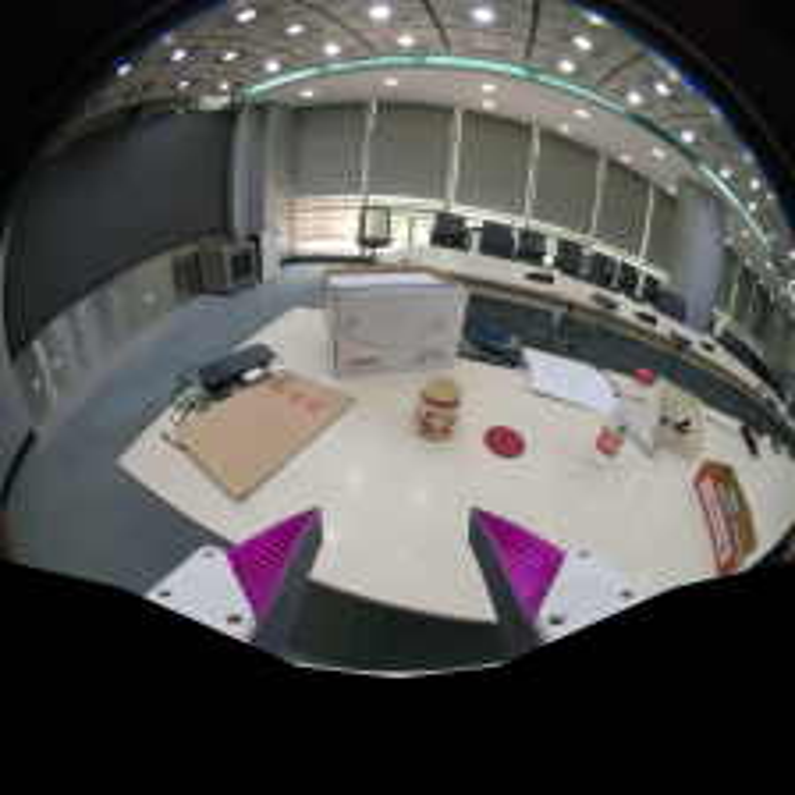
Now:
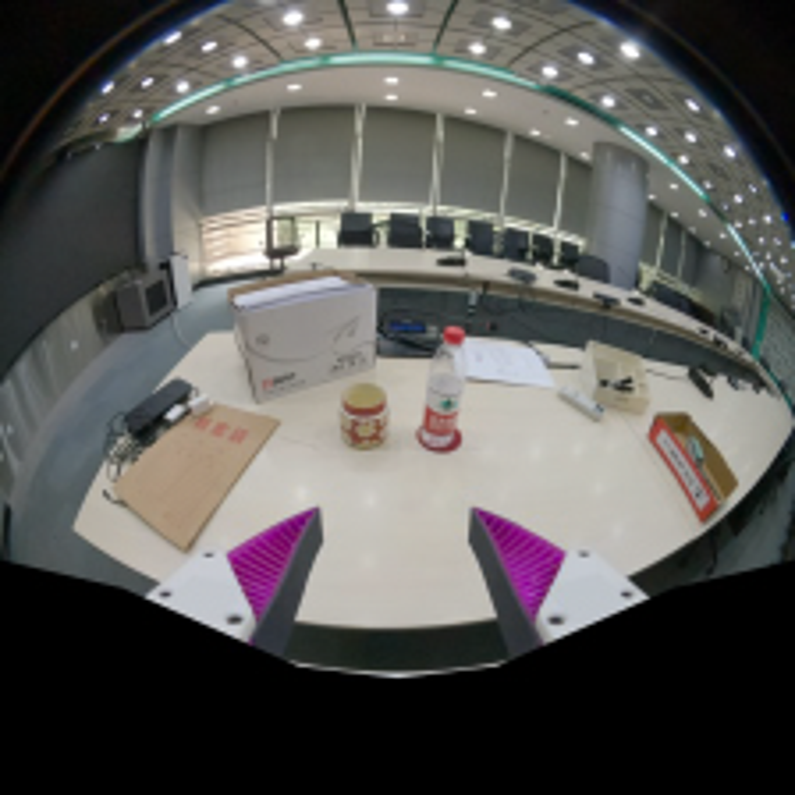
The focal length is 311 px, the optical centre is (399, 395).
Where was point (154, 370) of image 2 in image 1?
[230, 334]
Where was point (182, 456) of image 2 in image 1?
[254, 414]
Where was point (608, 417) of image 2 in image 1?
[662, 455]
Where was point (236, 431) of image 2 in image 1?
[311, 401]
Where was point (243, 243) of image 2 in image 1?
[335, 227]
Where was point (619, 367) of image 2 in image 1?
[680, 408]
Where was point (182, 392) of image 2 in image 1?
[264, 356]
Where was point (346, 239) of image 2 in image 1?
[438, 239]
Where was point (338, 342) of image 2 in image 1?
[425, 336]
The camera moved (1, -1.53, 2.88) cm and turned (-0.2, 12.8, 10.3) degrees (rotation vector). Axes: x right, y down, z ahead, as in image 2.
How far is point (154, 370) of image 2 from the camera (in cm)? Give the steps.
In image 1: (230, 334)
Lens distortion: too large to triangulate
Depth ≈ 210.7 cm
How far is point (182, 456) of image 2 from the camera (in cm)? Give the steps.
In image 1: (254, 414)
Lens distortion: too large to triangulate
Depth ≈ 49.0 cm
